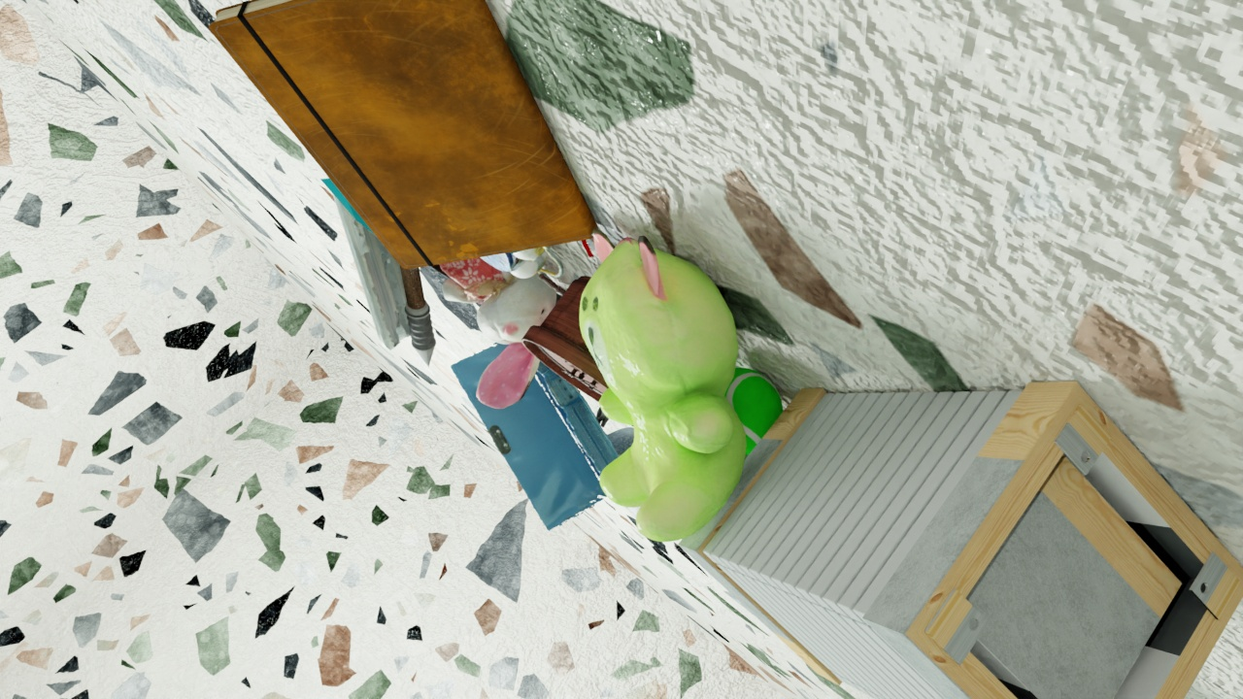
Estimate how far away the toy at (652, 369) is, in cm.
59.9
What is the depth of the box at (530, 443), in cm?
98.7
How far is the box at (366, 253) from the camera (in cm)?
85.2
